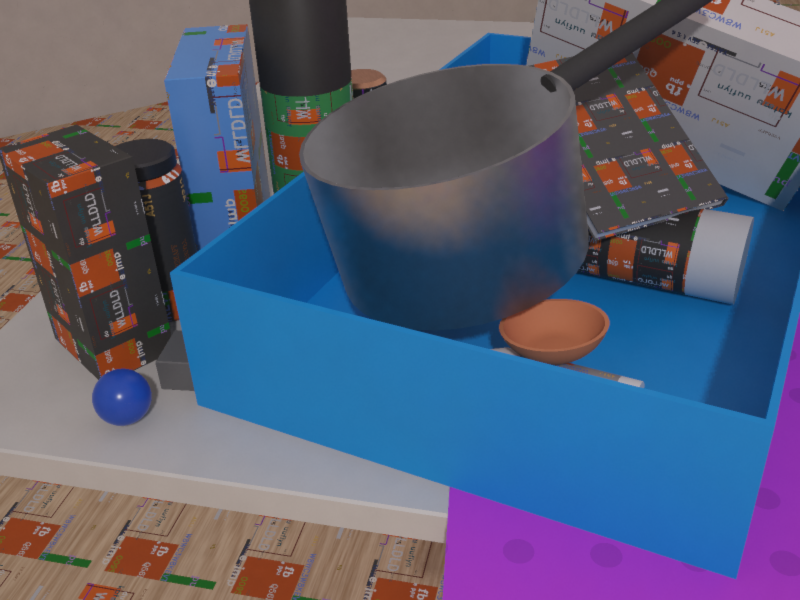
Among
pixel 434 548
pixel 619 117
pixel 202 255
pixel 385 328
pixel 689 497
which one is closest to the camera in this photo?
pixel 689 497

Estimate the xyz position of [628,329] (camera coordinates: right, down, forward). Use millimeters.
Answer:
(192, 25, 746)

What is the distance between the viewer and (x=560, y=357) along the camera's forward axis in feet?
1.990

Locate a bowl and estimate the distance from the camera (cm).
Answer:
(555, 330), 66.3 cm

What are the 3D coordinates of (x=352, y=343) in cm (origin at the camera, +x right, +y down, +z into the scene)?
(-3.1, 2.8, 57.7)

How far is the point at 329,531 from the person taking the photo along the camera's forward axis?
1389 millimetres

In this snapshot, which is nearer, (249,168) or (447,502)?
(447,502)

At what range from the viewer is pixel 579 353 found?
1.993 feet

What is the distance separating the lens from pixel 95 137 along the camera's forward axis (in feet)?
2.251

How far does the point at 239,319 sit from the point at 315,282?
0.644 ft

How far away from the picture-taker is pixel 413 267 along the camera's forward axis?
1.957 feet

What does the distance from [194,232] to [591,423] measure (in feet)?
1.433

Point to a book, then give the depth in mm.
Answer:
(635,154), 771 mm

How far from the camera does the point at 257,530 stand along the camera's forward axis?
54.98 inches

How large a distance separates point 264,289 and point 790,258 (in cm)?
48.8

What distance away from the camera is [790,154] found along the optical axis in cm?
84.7

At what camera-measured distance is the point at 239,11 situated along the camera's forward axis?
301.1 centimetres

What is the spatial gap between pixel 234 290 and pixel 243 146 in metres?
0.211

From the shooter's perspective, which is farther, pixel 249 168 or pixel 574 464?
pixel 249 168
